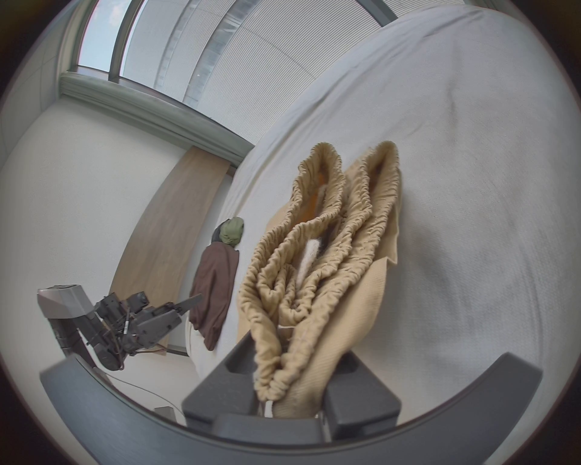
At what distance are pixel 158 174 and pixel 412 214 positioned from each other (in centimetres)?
145.8

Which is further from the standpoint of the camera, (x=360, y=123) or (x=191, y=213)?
(x=191, y=213)

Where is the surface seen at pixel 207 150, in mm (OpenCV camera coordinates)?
(-714, -716, 1176)

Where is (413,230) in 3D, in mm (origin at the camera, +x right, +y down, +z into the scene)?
(106, -2, 113)

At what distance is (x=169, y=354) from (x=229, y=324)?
67.2cm

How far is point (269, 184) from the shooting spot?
1.476ft

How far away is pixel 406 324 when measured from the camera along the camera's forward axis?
9.1 centimetres

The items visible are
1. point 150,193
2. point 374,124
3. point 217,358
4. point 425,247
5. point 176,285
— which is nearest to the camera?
point 425,247

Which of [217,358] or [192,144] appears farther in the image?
[192,144]

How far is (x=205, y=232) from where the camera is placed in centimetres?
101.1

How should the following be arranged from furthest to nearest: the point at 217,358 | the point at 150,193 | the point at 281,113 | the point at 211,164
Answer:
the point at 211,164 → the point at 281,113 → the point at 150,193 → the point at 217,358

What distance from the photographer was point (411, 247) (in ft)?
0.36

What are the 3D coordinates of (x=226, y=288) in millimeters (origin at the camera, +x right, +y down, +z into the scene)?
(-172, 150, 398)

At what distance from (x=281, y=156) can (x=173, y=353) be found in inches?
41.47

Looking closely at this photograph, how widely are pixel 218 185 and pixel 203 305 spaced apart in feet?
3.29

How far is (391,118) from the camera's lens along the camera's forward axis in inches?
6.55

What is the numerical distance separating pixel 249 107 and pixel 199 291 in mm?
1255

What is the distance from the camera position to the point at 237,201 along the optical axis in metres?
0.74

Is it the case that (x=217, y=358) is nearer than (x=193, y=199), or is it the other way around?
(x=217, y=358)

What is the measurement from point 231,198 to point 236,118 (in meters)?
0.73

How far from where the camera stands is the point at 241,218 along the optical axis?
533 millimetres

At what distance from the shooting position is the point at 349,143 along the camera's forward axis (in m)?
0.23

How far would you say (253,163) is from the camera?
83.8 centimetres
